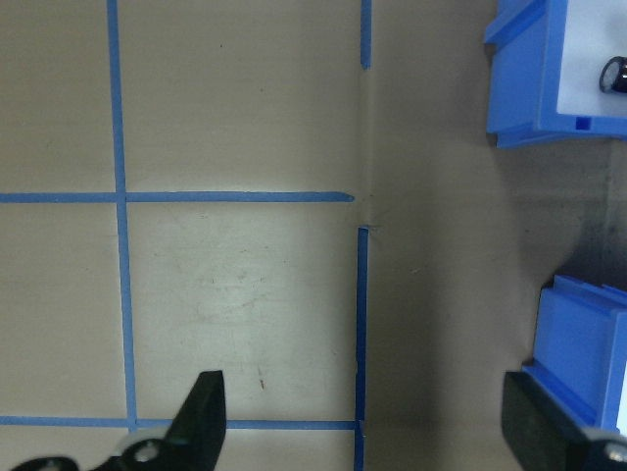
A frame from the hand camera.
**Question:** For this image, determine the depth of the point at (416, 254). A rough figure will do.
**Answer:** About 44cm.

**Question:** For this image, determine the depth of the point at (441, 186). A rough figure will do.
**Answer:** About 43cm.

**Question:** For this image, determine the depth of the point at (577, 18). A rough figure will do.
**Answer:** About 39cm.

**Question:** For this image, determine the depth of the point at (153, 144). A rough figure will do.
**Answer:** About 43cm.

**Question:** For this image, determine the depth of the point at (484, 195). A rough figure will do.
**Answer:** About 43cm.

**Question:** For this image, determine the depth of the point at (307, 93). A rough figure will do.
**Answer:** About 42cm.

